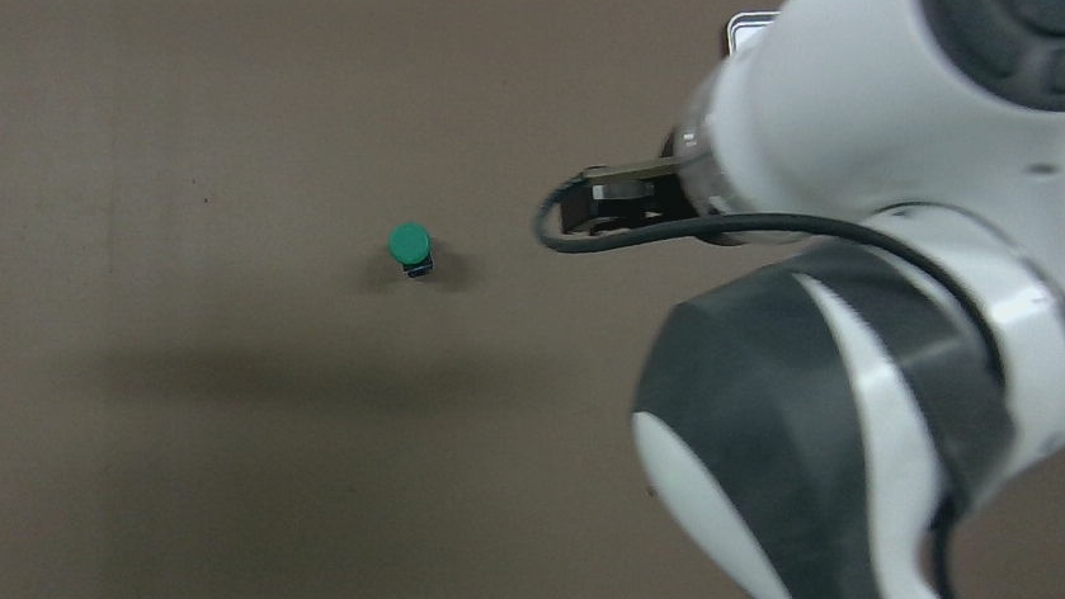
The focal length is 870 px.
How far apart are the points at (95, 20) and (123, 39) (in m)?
0.036
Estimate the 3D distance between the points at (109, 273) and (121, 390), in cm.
11.4
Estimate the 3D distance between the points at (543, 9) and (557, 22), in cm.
1.9
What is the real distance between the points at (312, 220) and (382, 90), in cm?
14.9
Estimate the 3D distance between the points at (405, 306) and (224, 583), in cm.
31.5
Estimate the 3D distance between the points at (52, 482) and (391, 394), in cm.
33.3
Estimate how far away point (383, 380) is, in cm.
84.7
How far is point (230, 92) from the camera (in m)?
0.874
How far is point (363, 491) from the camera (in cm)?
83.6
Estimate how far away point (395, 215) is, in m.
0.855
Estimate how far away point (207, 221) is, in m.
0.856
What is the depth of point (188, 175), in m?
0.861
